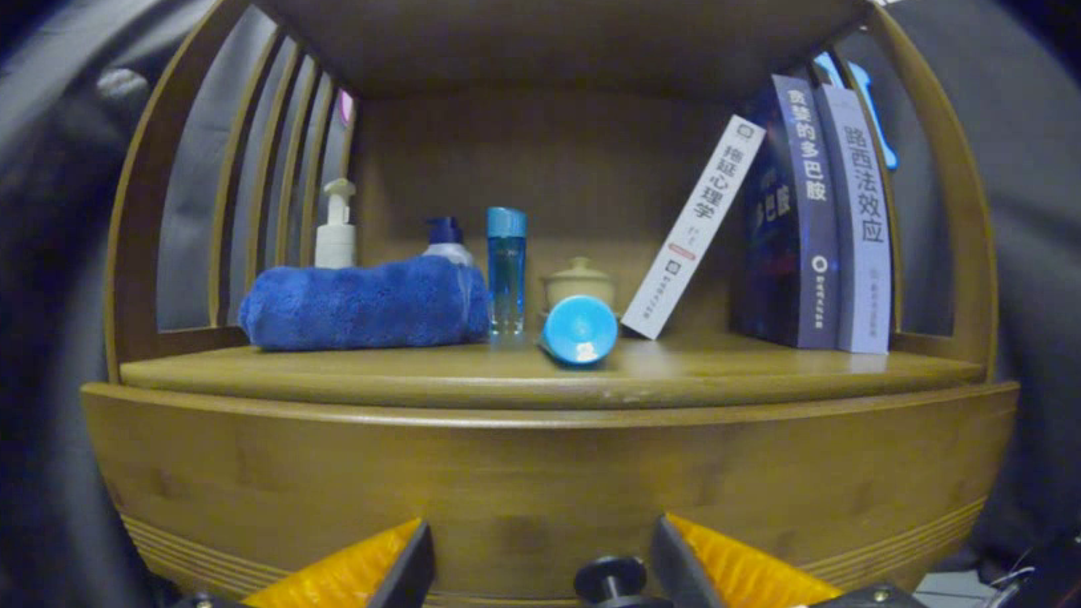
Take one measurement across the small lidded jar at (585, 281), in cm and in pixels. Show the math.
Real size ~ 6.5 cm
Opposite edges: (543, 285), (612, 280)
Apparent size = sqrt((612 - 543)**2 + (285 - 280)**2) = 69 px
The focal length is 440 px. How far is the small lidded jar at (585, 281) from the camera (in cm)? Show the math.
Depth = focal length * real size / apparent size = 440 * 6.5 / 69 = 41.4 cm
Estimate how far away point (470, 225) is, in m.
0.483
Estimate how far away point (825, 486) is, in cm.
15.5
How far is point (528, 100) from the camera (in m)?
0.458
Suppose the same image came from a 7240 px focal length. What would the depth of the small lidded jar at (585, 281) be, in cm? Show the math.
Depth = focal length * real size / apparent size = 7240 * 6.5 / 69 = 682.0 cm
